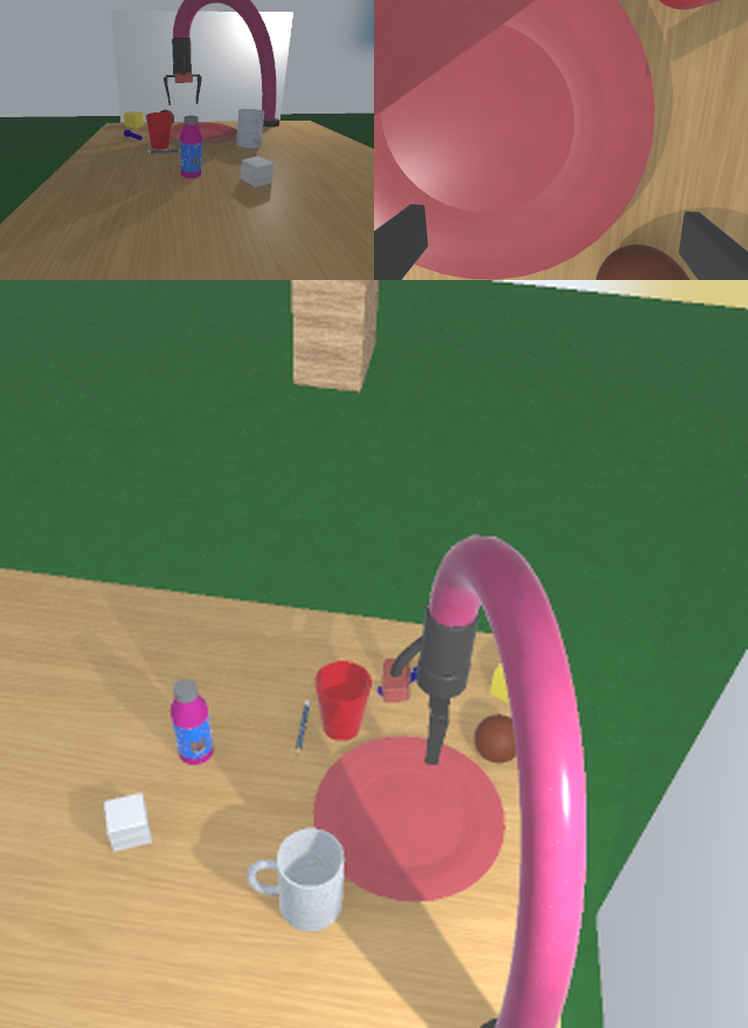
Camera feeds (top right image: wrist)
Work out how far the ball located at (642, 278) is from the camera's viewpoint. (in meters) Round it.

0.16 meters.

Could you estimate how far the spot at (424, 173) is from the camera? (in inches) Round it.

8 inches.

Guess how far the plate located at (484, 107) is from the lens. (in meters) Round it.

0.18 meters.

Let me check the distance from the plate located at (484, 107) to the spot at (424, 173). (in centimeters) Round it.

7 centimeters.

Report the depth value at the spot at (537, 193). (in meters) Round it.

0.20 meters.

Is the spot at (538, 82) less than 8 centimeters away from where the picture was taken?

No.

